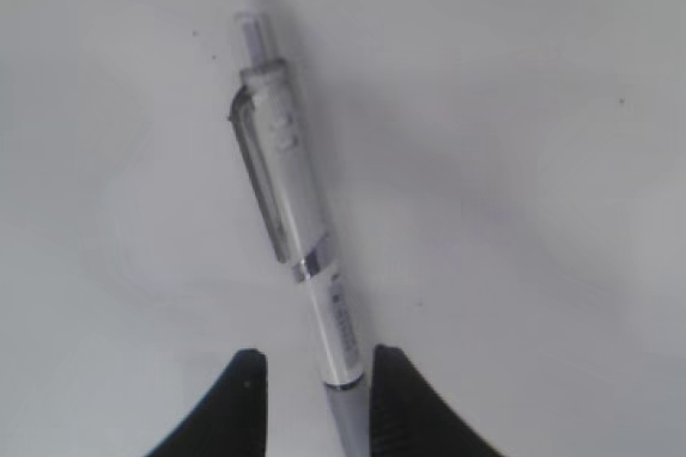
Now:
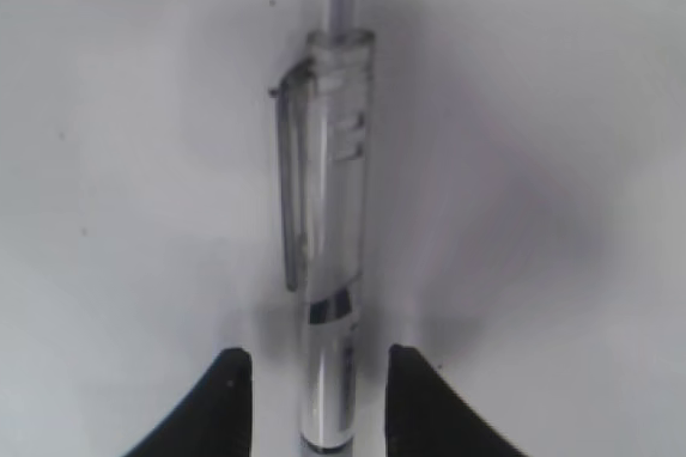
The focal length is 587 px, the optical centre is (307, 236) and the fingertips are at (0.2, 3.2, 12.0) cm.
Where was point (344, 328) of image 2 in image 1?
[325, 280]
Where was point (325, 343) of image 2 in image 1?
[314, 296]
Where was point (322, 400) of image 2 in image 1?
[327, 344]
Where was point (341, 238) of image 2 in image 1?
[303, 208]
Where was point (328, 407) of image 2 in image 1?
[333, 349]
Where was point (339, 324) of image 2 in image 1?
[320, 277]
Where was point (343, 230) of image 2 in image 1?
[301, 201]
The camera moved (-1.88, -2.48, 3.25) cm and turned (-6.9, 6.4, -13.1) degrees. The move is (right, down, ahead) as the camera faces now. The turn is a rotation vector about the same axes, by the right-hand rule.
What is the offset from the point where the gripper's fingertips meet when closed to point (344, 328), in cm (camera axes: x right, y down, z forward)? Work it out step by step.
Same point in image 1: (325, 280)
Lens distortion: small
With the camera's turn undone = (325, 280) rotated by (6.9, -6.4, 13.1) degrees = (257, 205)
Parallax in y = 205 - 328 = -123 px
Pixels from centre = 205 - 236 = -31 px
Depth = (focal length * move down - pixels from centre * move ahead) / parallax = (587 * (-2.48) - (-31) * 3.25) / (-123) = (-1455.76 - (-100.75)) / (-123) = -1355.01 / (-123) = 11.0 cm
Right of the camera = (x - centre x) * depth / focal length = (344 - 307) * 11.0 / 587 = 0.7 cm
Down from the camera = (y - centre y) * depth / focal length = (328 - 236) * 11.0 / 587 = 1.7 cm
Offset = (right, down, depth) - fingertips = (0.7, 1.7, 11.0) - (0.2, 3.2, 12.0) = (0.5, -1.5, -1.0) cm
Is that point where the fingertips would close? maybe
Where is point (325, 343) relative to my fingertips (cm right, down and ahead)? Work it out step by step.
Same point in image 1: (314, 296)
Lens distortion: small
With the camera's turn undone = (314, 296) rotated by (6.9, -6.4, 13.1) degrees = (243, 218)
Parallax in y = 218 - 343 = -125 px
Pixels from centre = 218 - 236 = -18 px
Depth = (focal length * move down - pixels from centre * move ahead) / parallax = (587 * (-2.48) - (-18) * 3.25) / (-125) = (-1455.76 - (-58.5)) / (-125) = -1397.26 / (-125) = 11.2 cm
Right of the camera = (x - centre x) * depth / focal length = (325 - 307) * 11.2 / 587 = 0.3 cm
Down from the camera = (y - centre y) * depth / focal length = (343 - 236) * 11.2 / 587 = 2.0 cm
Offset = (right, down, depth) - fingertips = (0.3, 2.0, 11.2) - (0.2, 3.2, 12.0) = (0.1, -1.2, -0.8) cm
Is that point where the fingertips would close? maybe
